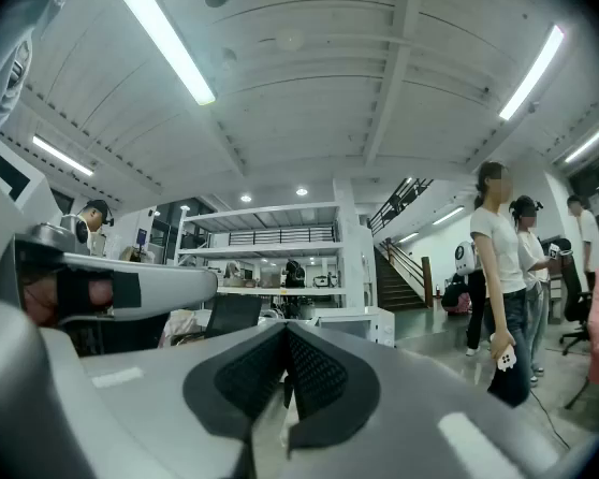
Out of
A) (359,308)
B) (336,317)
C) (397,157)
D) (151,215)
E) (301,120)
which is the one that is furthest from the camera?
(151,215)

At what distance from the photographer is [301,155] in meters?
2.263

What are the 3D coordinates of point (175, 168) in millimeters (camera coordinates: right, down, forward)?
(-2091, -1239, 2218)

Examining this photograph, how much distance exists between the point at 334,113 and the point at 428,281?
13.507 ft

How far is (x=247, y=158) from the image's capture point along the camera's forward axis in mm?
2258

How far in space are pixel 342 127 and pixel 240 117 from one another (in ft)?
4.050

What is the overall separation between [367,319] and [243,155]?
2487mm

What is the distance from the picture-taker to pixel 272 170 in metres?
2.405

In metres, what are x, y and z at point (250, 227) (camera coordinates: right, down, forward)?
(-0.673, -0.173, 2.177)

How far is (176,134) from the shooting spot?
1626 mm

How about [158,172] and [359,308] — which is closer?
[359,308]

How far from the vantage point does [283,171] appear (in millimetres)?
2386

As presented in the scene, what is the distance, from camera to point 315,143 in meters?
2.048

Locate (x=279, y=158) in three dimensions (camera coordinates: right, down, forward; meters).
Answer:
(-0.292, -1.231, 2.311)

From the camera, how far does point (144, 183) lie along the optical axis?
88.30 inches

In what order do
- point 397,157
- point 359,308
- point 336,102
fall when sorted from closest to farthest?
point 359,308, point 336,102, point 397,157

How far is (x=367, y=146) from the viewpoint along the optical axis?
198.9cm

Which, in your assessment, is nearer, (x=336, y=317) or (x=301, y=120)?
(x=336, y=317)

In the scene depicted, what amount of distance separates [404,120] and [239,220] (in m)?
2.416

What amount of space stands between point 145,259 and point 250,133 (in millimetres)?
4547

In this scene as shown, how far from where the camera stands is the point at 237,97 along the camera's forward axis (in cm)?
132.0

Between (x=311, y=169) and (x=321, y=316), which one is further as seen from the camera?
(x=311, y=169)

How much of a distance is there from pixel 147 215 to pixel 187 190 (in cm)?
284.2
